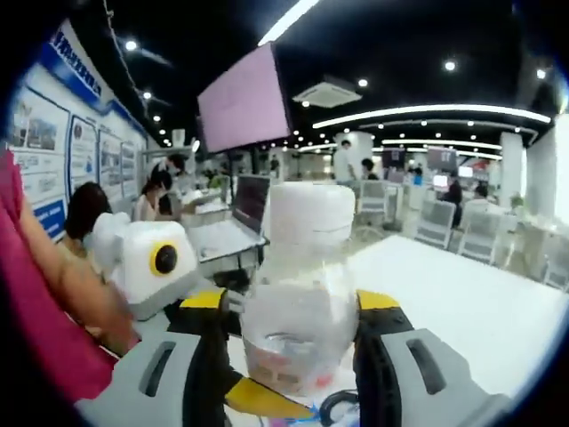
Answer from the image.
Between point (x=272, y=61) and point (x=162, y=251), the one that comes first in depth is point (x=162, y=251).
Straight-line distance, point (x=162, y=251) to point (x=249, y=179): 0.74m.
The depth of point (x=249, y=179) minus the depth of point (x=292, y=310) comes out to 0.76m.
Along the camera's viewing axis, point (x=395, y=184) is 3.14m out.
A string stretched from point (x=395, y=184) to point (x=292, y=310) would measure 3.71m.
